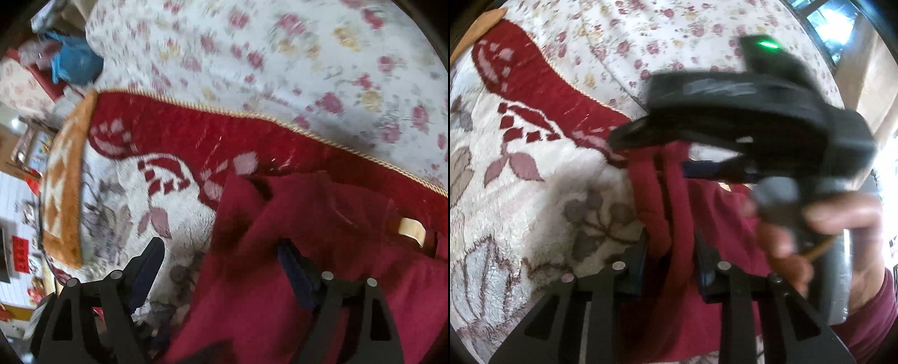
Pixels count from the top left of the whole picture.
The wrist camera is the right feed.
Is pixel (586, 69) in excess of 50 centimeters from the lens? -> no
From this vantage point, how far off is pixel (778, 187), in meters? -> ~0.086 meters
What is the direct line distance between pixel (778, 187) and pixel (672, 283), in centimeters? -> ~9.1 centimeters
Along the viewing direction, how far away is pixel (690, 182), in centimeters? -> ~22.1 centimeters
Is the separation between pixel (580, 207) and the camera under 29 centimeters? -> yes
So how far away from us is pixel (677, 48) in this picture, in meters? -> ~0.250 meters
